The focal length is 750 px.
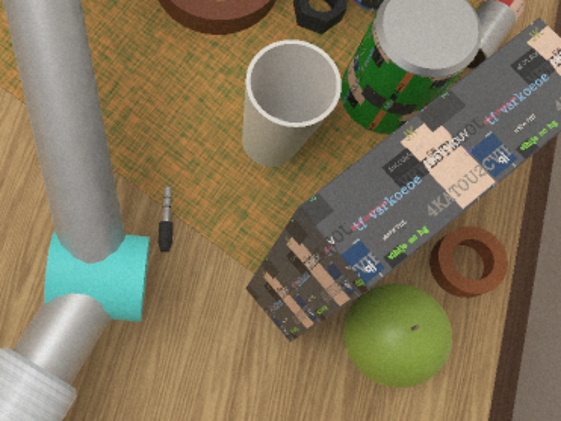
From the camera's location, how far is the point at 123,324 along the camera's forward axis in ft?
1.851

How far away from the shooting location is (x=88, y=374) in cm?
54.9

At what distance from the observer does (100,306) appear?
456 mm

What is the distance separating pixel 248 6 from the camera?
2.070 ft

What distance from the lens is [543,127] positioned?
0.416 metres

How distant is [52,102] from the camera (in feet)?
1.357

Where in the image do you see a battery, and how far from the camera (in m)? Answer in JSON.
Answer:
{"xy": [496, 21], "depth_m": 0.652}

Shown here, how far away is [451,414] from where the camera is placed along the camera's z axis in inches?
23.13

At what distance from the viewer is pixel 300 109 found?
1.973ft
